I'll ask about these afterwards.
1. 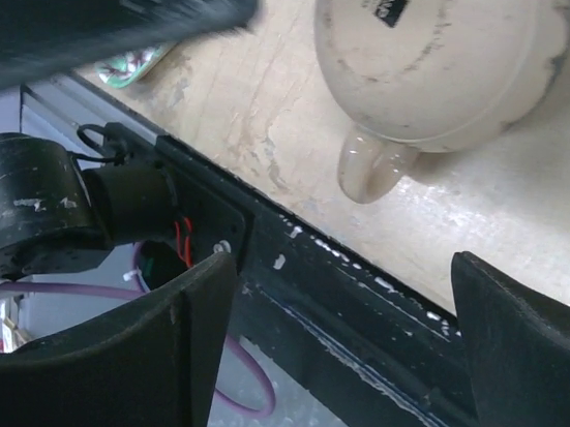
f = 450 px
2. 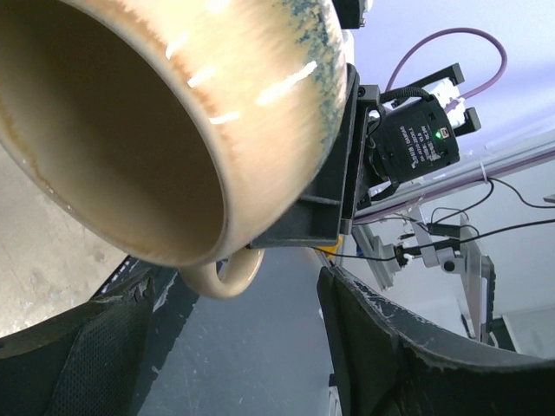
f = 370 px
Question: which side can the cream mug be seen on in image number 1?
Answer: Right

